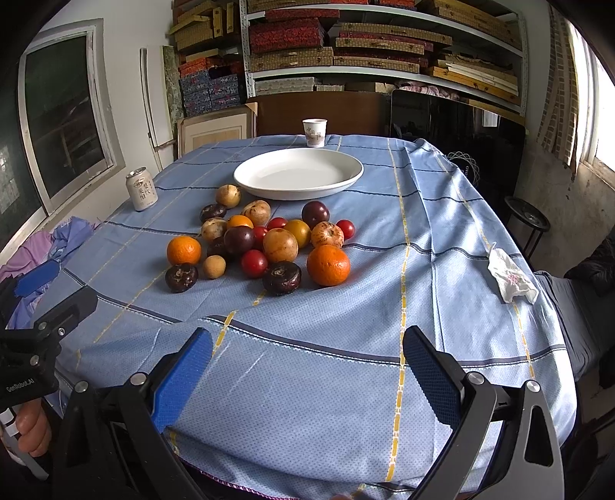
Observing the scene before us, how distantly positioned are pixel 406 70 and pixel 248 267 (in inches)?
59.76

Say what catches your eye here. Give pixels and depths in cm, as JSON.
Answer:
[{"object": "crumpled tissue", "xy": [511, 278], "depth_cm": 22.7}]

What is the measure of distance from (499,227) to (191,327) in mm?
466

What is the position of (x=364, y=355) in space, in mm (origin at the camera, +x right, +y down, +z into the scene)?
(48, 80, 188)

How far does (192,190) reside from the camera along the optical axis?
0.484m

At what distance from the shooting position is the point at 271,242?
265 mm

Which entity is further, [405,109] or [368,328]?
[405,109]

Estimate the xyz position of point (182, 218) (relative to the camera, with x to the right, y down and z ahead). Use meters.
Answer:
(-0.237, -0.081, 0.391)

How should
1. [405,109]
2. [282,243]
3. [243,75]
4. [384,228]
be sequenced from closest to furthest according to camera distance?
[282,243] < [384,228] < [405,109] < [243,75]

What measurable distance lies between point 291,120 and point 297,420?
1572 mm

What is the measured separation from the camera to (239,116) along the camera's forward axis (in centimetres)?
130.6

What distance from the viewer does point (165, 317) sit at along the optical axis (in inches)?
8.31

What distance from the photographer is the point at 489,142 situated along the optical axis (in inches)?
40.32

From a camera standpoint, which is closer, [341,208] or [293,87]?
[341,208]

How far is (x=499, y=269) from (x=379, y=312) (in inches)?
7.62

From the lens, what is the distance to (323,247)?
9.90 inches

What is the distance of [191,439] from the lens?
0.124 meters

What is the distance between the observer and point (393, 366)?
0.178 metres
